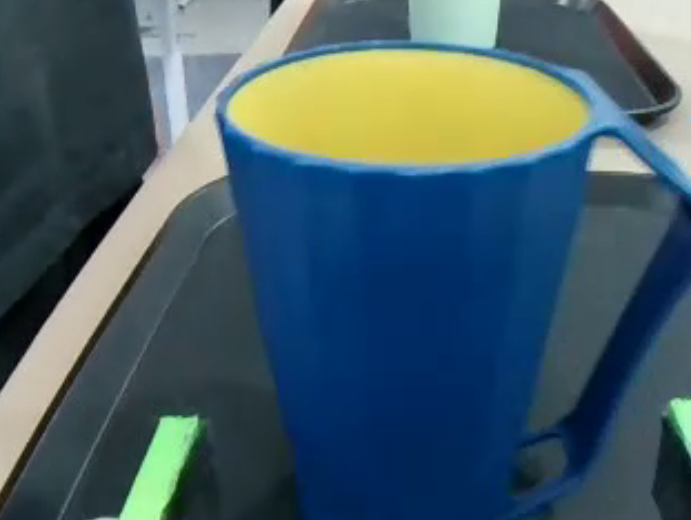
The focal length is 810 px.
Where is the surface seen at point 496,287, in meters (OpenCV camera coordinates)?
(0.027, 0.005, 0.145)

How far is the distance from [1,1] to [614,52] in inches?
17.49

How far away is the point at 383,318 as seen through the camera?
0.147m

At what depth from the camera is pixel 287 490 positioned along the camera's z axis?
221mm

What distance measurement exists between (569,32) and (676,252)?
19.78 inches

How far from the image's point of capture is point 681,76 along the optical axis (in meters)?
0.540

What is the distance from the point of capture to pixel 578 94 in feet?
0.530

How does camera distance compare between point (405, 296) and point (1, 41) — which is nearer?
point (405, 296)

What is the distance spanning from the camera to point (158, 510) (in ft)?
0.365

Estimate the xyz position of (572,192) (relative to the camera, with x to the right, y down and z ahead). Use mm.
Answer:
(42, -12, 144)

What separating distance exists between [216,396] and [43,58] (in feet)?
0.686

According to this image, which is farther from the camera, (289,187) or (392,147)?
(392,147)

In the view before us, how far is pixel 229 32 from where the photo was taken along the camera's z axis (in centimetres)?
352.1

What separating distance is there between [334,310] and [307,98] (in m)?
0.055

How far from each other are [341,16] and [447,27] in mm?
125

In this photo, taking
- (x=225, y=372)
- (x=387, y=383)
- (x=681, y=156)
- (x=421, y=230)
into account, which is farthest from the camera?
(x=681, y=156)

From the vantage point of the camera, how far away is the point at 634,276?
30.9 centimetres

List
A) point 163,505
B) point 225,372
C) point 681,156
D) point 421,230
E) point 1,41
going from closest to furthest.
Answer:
point 163,505 < point 421,230 < point 225,372 < point 1,41 < point 681,156

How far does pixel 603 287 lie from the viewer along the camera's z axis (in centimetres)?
30.3

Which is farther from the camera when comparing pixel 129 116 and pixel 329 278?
pixel 129 116

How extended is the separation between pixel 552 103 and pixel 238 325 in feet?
0.519

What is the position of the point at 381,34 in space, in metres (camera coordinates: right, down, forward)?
(0.026, -0.174, 0.606)

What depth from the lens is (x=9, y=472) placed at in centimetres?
22.6
